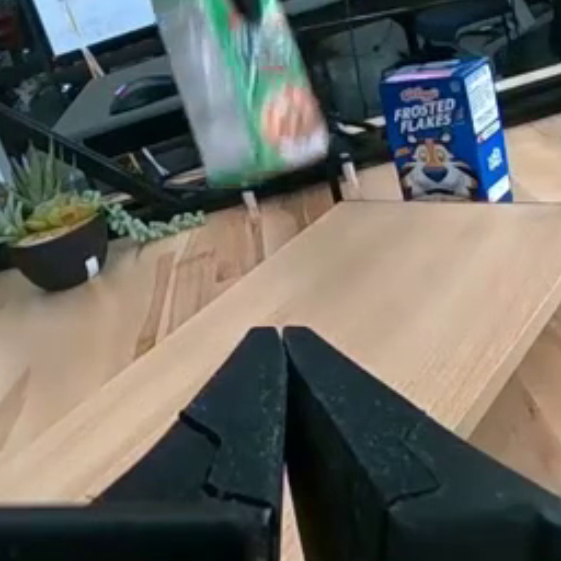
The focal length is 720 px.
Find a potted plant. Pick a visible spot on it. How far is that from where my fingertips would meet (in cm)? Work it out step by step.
Where the fingertips would meet: at (288, 355), depth ≈ 10.9 cm
Potted plant: at (47, 220), depth ≈ 67.5 cm
Forward = object depth − fingertip depth = 67.5 − 10.9 = 56.6 cm
Right of the fingertips ≈ -17.3 cm
Down from the fingertips ≈ -3.1 cm
Straight-line distance = √(forward² + right² + down²) = √(56.6² + (-17.3)² + (-3.1)²) = 59.3 cm
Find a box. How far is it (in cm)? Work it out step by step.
Position in the image: (437, 97)
Opposite edges: (391, 144), (499, 126)
Size in the image = √((499 − 391)² + (144 − 126)²) = 109 px
Physical size ≈ 8.0 cm
Depth = focal length × physical size / size in the image = 720 × 8.0 / 109 = 52.8 cm
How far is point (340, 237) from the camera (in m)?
0.49
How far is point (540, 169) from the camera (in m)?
0.61
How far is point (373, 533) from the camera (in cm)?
6.3
